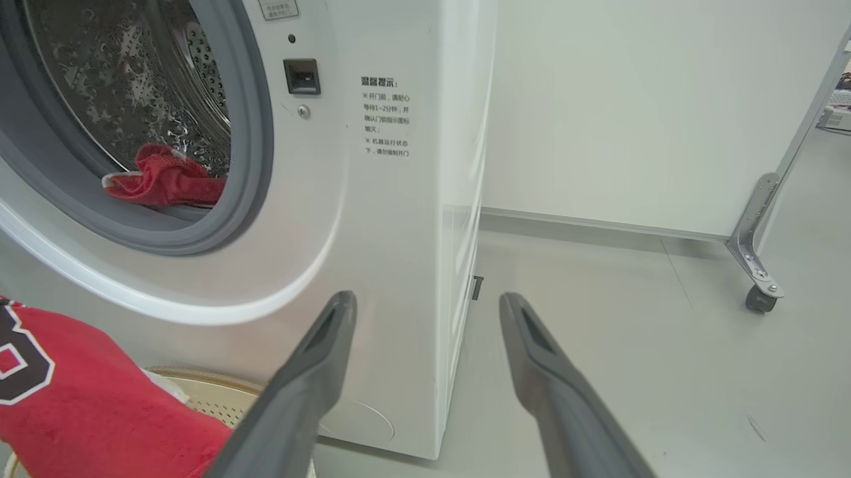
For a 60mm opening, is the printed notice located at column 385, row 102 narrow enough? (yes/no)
Yes

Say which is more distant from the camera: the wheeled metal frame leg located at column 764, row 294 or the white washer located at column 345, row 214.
That's the wheeled metal frame leg.

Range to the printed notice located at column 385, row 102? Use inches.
Approximately 8.2in.

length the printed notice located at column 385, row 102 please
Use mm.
About 44mm.

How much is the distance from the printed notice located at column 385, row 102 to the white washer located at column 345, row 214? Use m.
Straight line: 0.082m.

